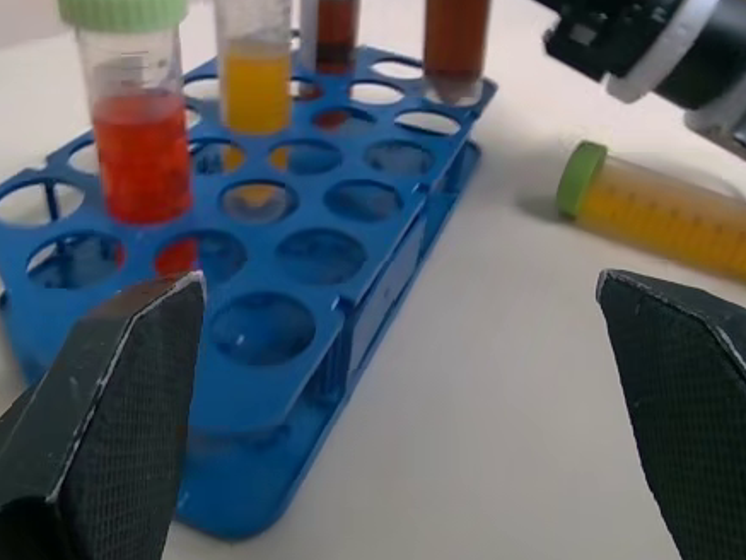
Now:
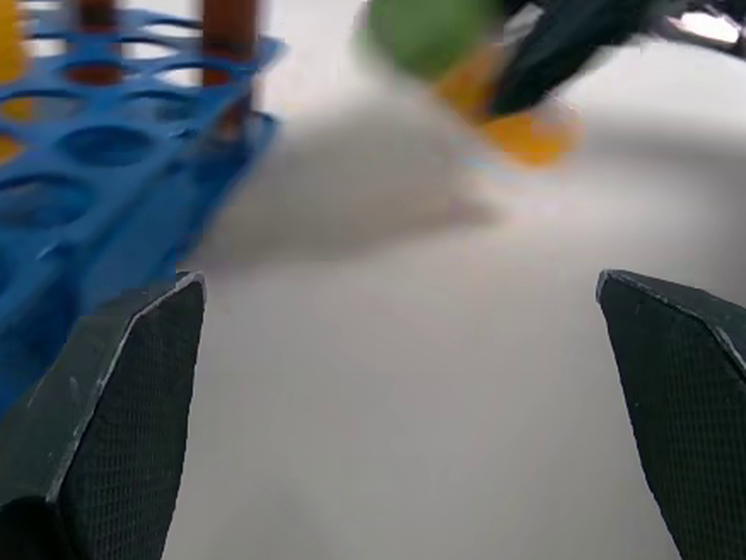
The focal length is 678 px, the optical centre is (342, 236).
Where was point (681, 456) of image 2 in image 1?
on the gripper
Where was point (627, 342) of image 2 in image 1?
on the gripper
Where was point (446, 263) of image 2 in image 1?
hidden
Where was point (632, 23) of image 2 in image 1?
out of view
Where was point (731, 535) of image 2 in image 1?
on the gripper
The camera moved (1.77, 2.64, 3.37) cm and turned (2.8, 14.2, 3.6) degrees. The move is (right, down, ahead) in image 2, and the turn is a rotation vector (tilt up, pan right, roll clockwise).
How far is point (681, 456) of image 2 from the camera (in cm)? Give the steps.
Match in image 1: it moves with the camera, so can't triangulate
Depth by eye ~ 7.8 cm
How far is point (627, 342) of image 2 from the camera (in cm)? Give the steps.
Match in image 1: it moves with the camera, so can't triangulate
Depth by eye ~ 9.2 cm
